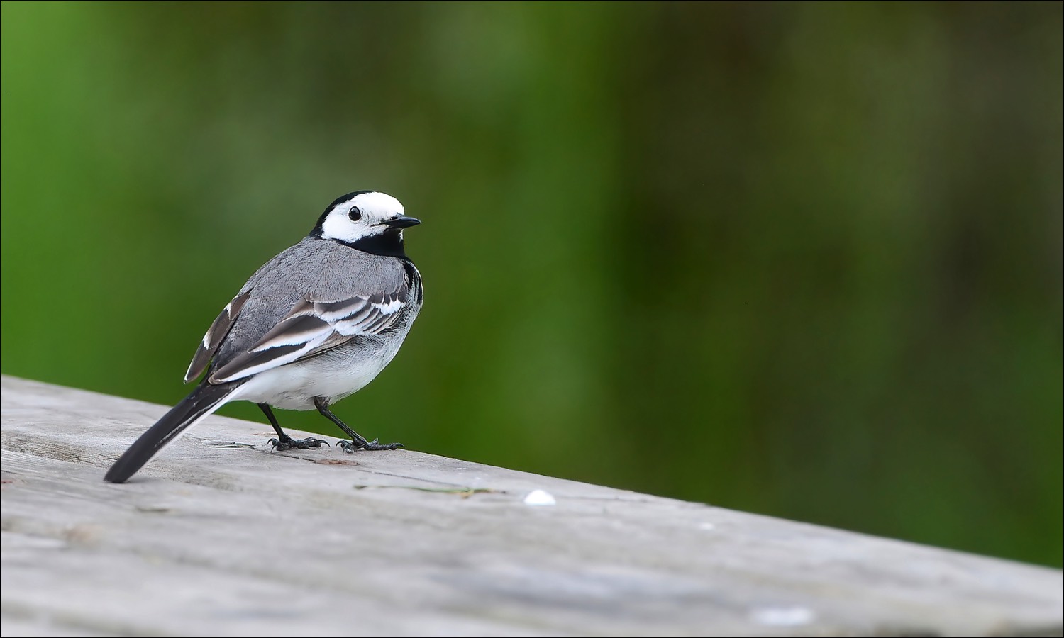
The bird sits 61 cm from the camera.
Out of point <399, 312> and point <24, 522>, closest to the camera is point <24, 522>.
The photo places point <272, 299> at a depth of 62 cm.
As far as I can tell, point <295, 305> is 62 cm from the camera.
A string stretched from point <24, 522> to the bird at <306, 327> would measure 19 cm.
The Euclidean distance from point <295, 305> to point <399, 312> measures 5 cm.
